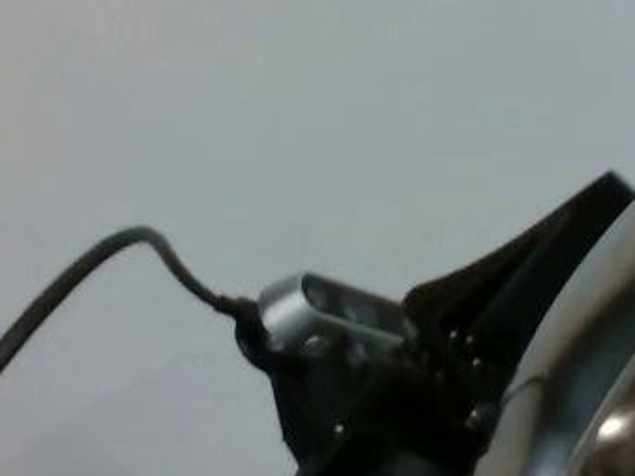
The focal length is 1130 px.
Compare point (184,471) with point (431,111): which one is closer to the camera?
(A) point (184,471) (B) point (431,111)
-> B
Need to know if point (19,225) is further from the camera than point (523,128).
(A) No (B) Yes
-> B
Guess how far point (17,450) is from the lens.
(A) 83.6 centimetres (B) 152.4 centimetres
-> A
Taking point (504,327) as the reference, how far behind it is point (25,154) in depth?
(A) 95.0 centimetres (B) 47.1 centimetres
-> B
